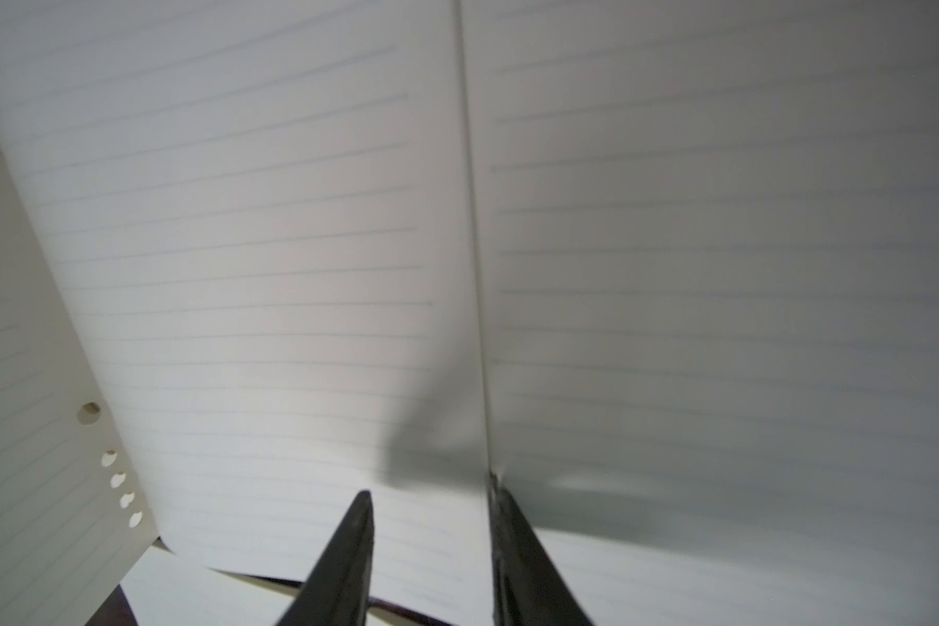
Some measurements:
How big a vertical shift, in the gripper frame, aims the gripper at the notebook seen at <335, 249>?
[A] 6.2 cm up
[B] 6.2 cm down
[A]
How far ahead, along the approach direction, is the notebook seen at <335, 249> from the gripper fingers, in cm?
1.8 cm
Tell me which way, left or right, the TCP should go for the notebook seen at <335, 249>.
[A] right
[B] left
[B]
what sideways move puts the gripper in line with the page seen at <707, 157>?
[A] 4.5 cm to the left
[B] 4.5 cm to the right
[B]
